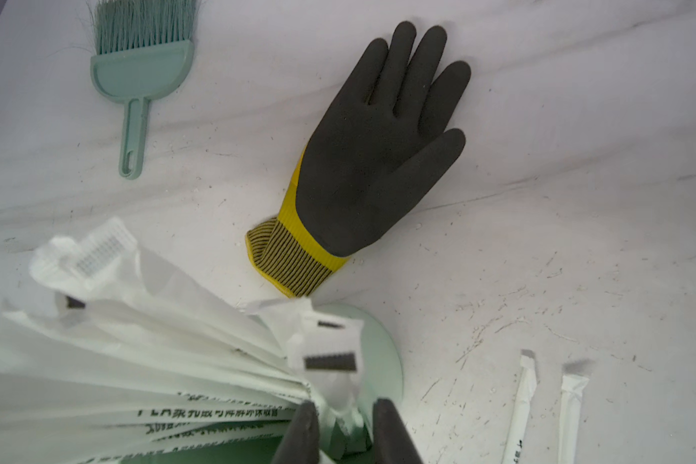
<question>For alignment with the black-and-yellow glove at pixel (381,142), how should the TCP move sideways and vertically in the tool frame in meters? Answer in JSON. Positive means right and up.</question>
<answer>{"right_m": 0.029, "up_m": 0.024}</answer>
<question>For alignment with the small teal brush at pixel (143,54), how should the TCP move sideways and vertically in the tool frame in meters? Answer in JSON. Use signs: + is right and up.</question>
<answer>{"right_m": -0.211, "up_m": 0.082}</answer>
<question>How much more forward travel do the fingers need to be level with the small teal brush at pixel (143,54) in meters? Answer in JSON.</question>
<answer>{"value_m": 0.326}</answer>
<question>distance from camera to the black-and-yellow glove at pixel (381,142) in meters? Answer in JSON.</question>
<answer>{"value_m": 0.271}</answer>
